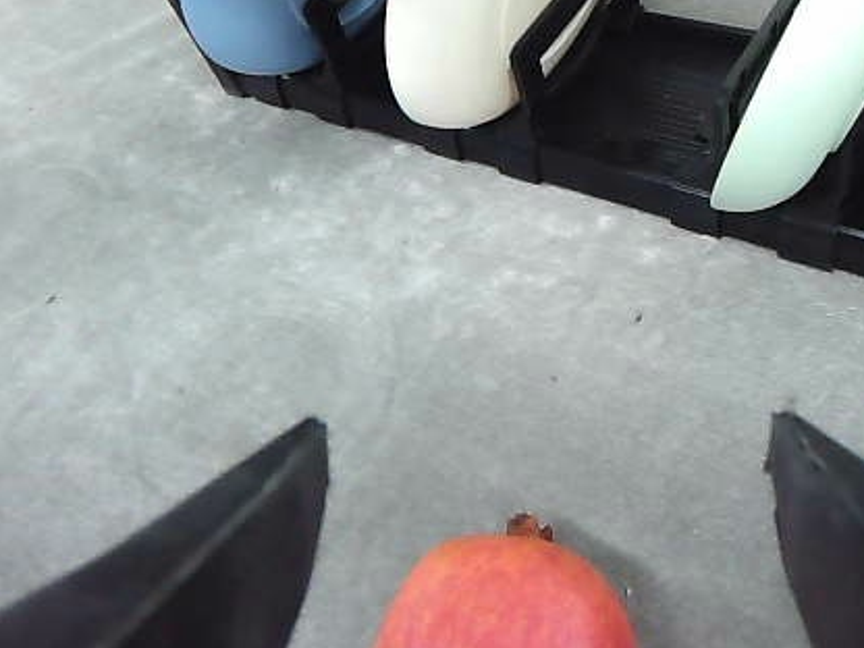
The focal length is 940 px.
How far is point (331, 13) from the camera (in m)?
0.459
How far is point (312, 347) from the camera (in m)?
0.410
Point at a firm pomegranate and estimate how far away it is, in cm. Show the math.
Location: (501, 640)
Opposite edges: (385, 617), (628, 617)
Apparent span = 628 - 385 = 243 px
Real span ≈ 6.7 cm
Depth = focal length * real span / apparent span = 940 * 6.7 / 243 = 25.9 cm
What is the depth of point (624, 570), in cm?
31.9
